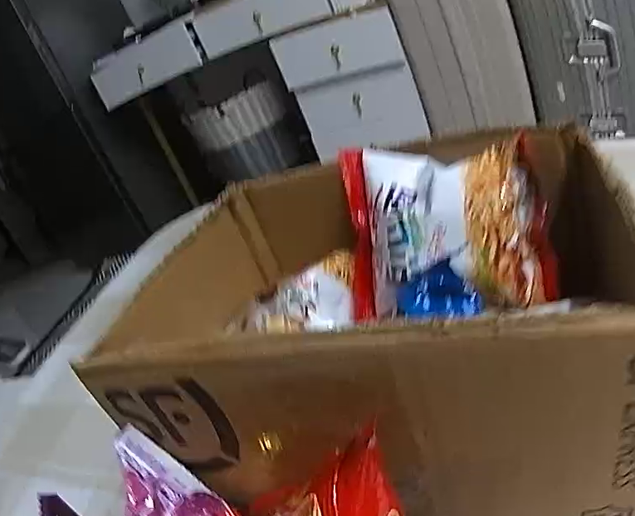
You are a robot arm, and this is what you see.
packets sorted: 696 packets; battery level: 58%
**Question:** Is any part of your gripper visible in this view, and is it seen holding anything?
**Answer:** No gripper visible, nothing seen held

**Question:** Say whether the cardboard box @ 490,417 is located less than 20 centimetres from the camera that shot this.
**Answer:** yes

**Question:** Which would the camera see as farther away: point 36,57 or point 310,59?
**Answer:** point 36,57

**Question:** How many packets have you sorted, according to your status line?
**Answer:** 696 packets

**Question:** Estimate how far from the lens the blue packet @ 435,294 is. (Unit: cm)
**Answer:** 20.8 centimetres

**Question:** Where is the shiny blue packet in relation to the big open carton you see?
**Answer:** Inside the carton

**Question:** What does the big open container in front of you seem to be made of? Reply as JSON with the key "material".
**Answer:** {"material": "cardboard"}

